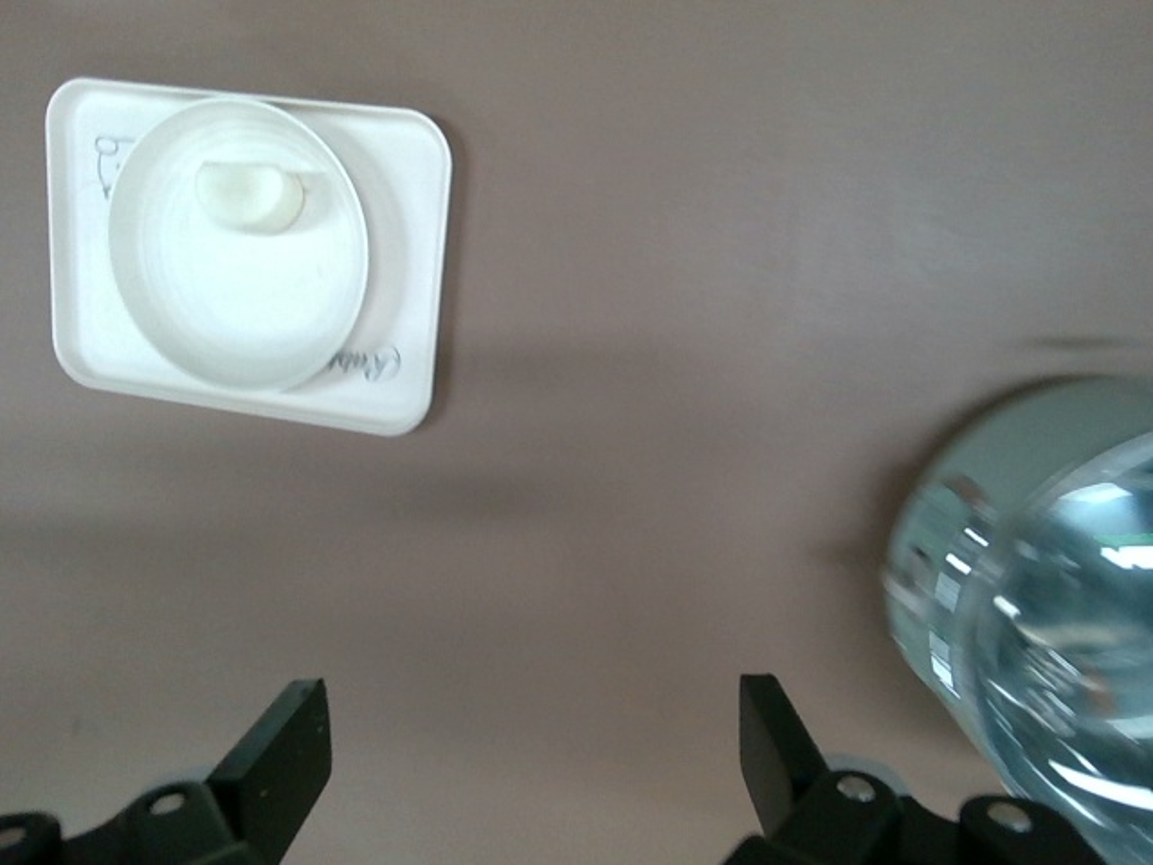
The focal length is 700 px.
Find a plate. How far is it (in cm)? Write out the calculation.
Position in the image: (249, 310)
Edges: (238, 98), (238, 388)
Apparent size = 388 - 98 = 290 px
Actual size ≈ 20.3 cm
Distance = focal length × actual size / apparent size = 700 × 20.3 / 290 = 49.0 cm
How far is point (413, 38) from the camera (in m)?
0.455
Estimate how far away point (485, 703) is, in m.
0.539
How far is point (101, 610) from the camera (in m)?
0.579
